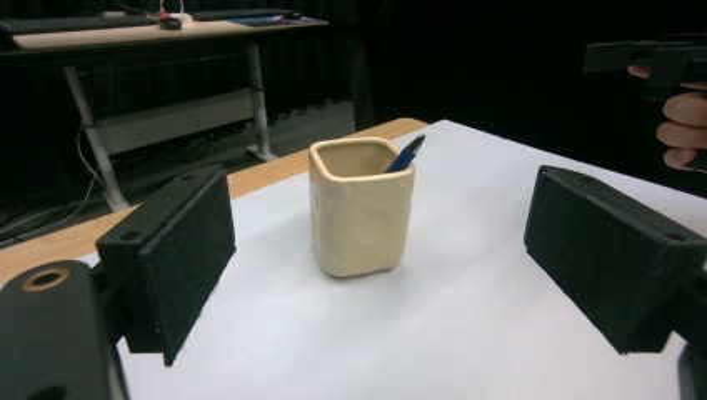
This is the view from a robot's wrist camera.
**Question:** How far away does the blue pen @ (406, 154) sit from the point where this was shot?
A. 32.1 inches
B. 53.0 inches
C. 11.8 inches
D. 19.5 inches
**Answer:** C

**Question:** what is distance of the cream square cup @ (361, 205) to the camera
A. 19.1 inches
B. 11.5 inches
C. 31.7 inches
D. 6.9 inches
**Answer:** B

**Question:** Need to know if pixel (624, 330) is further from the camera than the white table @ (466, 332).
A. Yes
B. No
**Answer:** B

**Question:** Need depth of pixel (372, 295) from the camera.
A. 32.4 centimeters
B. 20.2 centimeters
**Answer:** A

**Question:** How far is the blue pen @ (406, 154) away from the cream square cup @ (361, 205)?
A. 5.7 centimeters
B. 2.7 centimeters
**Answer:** A

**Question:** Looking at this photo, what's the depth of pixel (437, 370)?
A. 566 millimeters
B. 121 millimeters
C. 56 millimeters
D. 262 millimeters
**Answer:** D

